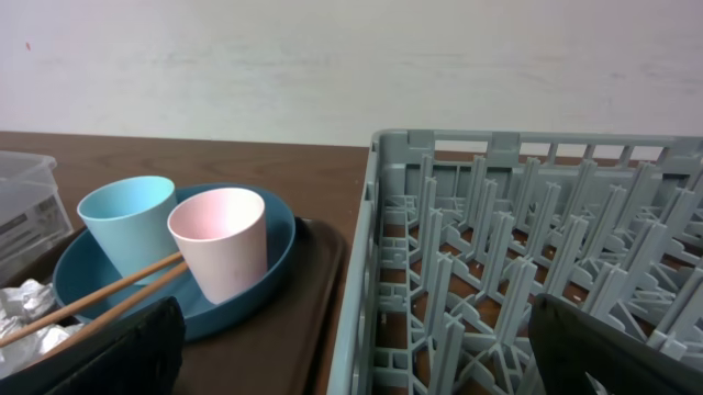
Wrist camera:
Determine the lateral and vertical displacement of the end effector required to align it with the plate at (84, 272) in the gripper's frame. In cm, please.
In the gripper frame, pointing the fingers straight at the plate at (84, 272) calls for a shift of 23.2 cm to the left and 11.7 cm down.

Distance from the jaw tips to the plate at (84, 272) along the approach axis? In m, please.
The forward distance from the fingertips along the gripper's pointing direction to the plate at (84, 272) is 0.179 m.

